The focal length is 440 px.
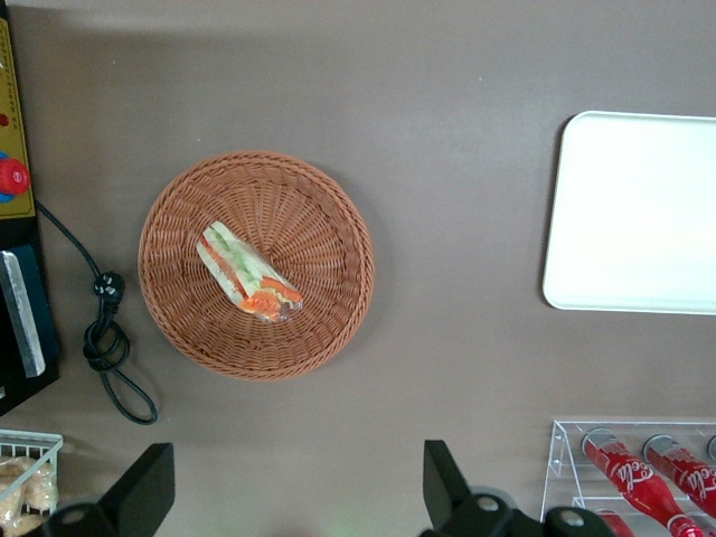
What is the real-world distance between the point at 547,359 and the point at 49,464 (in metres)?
0.729

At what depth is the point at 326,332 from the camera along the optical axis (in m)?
0.584

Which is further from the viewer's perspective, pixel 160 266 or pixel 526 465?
pixel 526 465

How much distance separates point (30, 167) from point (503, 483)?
31.81 inches

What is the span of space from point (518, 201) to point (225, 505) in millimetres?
625

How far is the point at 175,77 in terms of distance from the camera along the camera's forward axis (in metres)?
0.555

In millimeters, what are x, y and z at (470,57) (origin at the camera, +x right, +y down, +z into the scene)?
(141, -280, 558)

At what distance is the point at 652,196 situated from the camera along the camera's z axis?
23.35 inches

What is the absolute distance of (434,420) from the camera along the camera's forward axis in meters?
0.644

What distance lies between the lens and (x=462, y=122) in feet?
1.882

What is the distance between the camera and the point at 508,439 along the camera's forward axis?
2.137 ft

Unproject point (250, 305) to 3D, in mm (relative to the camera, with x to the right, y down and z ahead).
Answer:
(-130, 37, 509)

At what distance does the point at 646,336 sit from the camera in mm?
629

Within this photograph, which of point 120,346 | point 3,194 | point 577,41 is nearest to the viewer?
point 3,194

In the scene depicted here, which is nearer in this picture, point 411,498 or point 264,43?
point 264,43

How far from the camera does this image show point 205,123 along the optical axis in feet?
1.857

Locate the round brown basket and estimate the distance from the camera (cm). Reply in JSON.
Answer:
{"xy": [324, 214], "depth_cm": 57.4}

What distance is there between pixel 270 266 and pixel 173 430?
0.306m

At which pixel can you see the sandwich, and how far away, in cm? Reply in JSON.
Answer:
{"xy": [247, 273], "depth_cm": 51.8}
